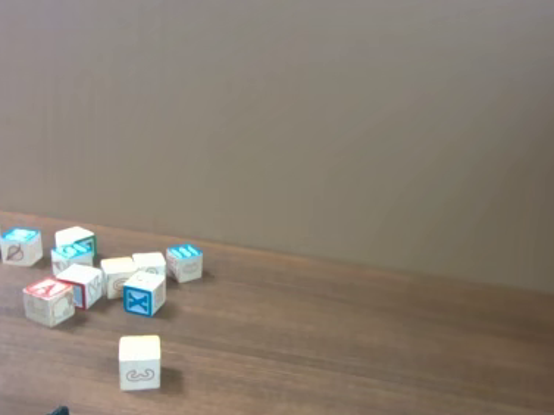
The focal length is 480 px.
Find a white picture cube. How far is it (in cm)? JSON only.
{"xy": [140, 348], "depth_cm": 36.7}
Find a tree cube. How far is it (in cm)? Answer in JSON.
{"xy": [49, 295], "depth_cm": 42.0}
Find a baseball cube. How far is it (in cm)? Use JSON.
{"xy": [81, 277], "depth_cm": 45.1}
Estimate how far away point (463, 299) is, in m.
0.59
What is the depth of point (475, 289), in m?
0.62
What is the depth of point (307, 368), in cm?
42.3
